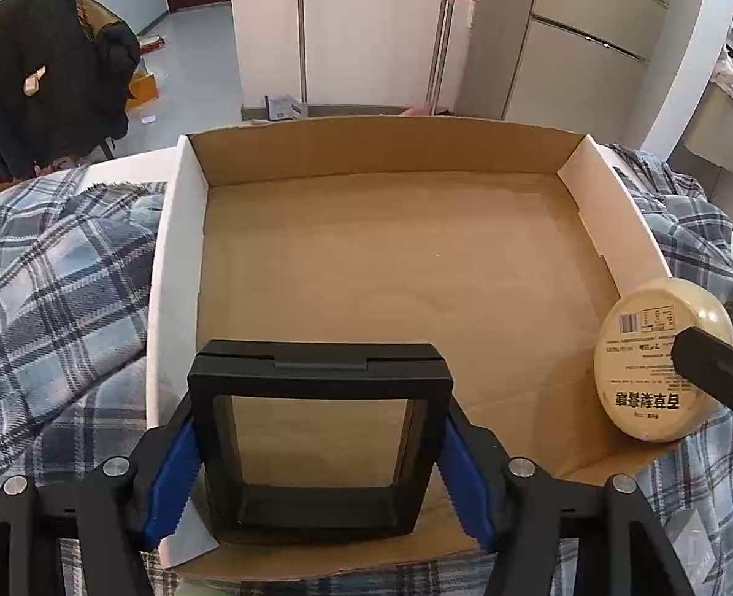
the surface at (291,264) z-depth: 17.4 cm.
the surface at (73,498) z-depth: 5.5 cm.
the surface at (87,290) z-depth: 14.7 cm.
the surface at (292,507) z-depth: 11.0 cm.
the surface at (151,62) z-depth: 190.6 cm.
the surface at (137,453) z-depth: 7.1 cm.
